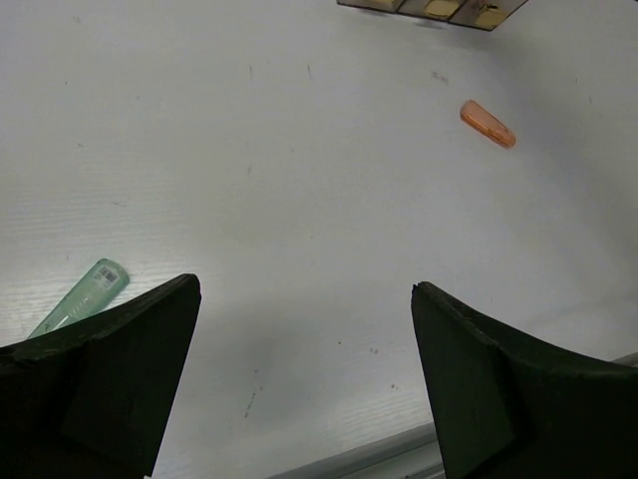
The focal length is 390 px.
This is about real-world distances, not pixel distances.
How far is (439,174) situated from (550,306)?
0.220 m

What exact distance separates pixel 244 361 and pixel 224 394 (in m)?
0.031

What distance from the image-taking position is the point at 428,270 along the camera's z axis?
0.424 meters

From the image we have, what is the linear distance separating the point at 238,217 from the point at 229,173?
4.2 cm

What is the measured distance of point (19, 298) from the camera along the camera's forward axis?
11.26 inches

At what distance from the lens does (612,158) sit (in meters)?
0.585

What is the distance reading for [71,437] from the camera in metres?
0.076

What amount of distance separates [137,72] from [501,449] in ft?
1.273

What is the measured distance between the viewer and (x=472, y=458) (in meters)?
0.091

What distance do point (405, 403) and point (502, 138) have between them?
34.4 centimetres

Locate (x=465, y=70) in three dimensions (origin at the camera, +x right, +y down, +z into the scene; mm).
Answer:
(188, -223, 501)

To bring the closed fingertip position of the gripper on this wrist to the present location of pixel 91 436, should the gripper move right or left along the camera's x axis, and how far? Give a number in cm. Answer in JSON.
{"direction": "left", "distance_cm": 4.2}

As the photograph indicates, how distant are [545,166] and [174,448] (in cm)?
54.4

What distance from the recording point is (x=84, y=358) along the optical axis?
7.9 cm

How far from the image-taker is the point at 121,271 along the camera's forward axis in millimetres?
306

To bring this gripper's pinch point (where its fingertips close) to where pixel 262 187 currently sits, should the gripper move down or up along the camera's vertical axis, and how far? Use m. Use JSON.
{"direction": "up", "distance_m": 0.070}

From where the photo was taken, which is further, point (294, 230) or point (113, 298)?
point (294, 230)

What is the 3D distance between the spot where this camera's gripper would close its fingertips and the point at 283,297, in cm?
21.5

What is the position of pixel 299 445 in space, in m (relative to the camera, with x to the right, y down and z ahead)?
(-0.017, 0.178, 0.342)

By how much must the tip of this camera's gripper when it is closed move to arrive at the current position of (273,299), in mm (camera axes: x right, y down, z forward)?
(-35, 35, 207)

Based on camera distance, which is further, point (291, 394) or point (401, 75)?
point (401, 75)

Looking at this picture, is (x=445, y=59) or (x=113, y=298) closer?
(x=113, y=298)

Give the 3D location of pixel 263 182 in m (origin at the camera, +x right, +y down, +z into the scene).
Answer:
(-0.053, -0.058, 0.373)

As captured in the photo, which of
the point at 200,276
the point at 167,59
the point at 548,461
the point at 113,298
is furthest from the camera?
the point at 167,59

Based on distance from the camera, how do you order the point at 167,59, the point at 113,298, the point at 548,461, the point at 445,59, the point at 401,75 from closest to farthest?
the point at 548,461 < the point at 113,298 < the point at 167,59 < the point at 401,75 < the point at 445,59

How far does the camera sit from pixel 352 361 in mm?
374

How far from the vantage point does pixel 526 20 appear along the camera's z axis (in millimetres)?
568
